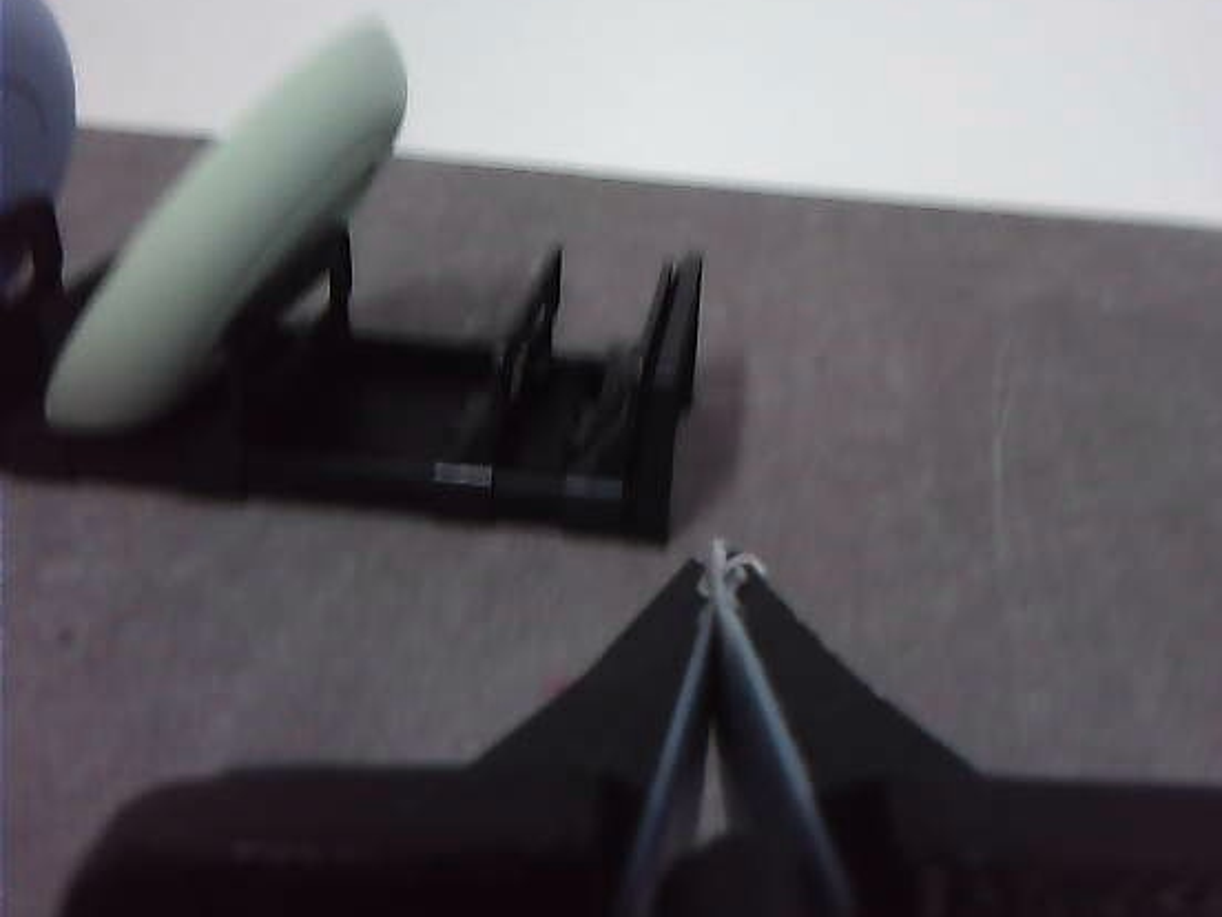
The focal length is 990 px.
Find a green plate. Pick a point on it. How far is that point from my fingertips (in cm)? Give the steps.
Where the fingertips would meet: pixel (724, 581), depth ≈ 13.4 cm
Green plate: pixel (224, 249), depth ≈ 32.1 cm
Forward = object depth - fingertip depth = 32.1 - 13.4 = 18.7 cm
Right of the fingertips ≈ -16.0 cm
Down from the fingertips ≈ -7.1 cm
Straight-line distance = sqrt(forward^2 + right^2 + down^2) = sqrt(18.7^2 + (-16.0)^2 + (-7.1)^2) = 25.6 cm
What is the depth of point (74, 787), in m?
0.276
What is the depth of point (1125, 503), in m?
0.440
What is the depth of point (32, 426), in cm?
38.5
